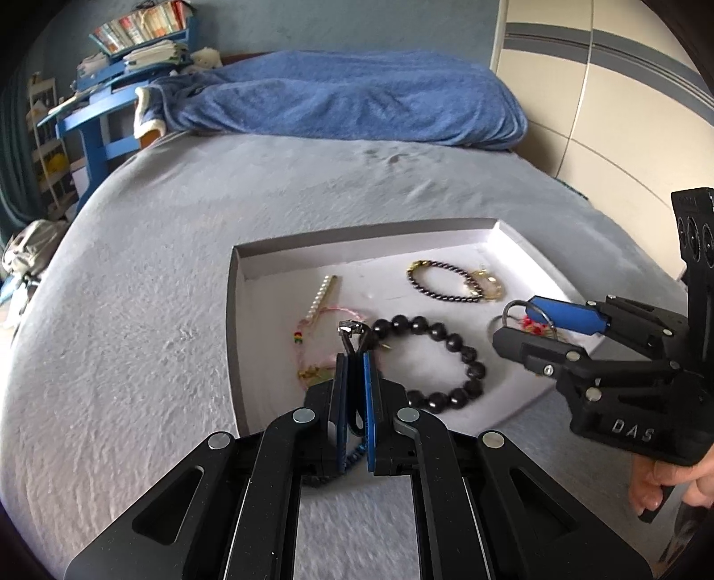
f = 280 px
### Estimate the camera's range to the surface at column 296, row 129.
70.9 cm

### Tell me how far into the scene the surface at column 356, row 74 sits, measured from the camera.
76.5 cm

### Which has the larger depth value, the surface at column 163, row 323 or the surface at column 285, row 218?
The surface at column 285, row 218

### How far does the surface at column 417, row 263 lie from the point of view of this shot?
25.8 cm

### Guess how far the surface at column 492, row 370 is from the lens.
18.3 cm

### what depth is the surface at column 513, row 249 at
27.9 cm

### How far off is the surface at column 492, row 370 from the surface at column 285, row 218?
27.7 cm

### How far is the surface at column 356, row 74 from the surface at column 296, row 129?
35.7 cm

